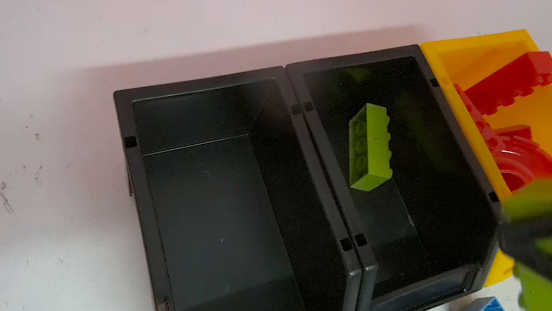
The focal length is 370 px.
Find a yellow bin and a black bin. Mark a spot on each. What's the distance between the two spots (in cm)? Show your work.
Yellow bin: at (462, 60), depth ≈ 31.7 cm
Black bin: at (249, 248), depth ≈ 29.0 cm
Difference across the image ≈ 23.5 cm
Depth difference = 31.7 − 29.0 = 2.7 cm
Distance = √(difference across the image² + depth difference²) = √(23.5² + 2.7²) = 23.7 cm
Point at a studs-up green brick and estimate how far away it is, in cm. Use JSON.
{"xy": [370, 138], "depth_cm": 30.9}
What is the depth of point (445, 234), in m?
0.30
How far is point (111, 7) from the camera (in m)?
0.35
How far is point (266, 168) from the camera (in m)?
0.30
